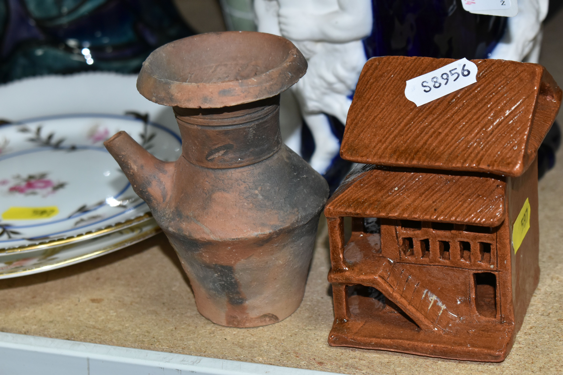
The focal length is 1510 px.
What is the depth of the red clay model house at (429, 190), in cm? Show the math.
Endpoints: (443, 59), (443, 357)
True span ≈ 11.6 cm
Span in pixels = 357 − 59 = 298 px
Depth = focal length × true span ÷ span in pixels = 1510 × 11.6 ÷ 298 = 58.8 cm
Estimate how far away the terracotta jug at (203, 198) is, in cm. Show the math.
Endpoints: (229, 31), (229, 327)
True span ≈ 11.9 cm
Span in pixels = 327 − 31 = 296 px
Depth = focal length × true span ÷ span in pixels = 1510 × 11.9 ÷ 296 = 60.7 cm
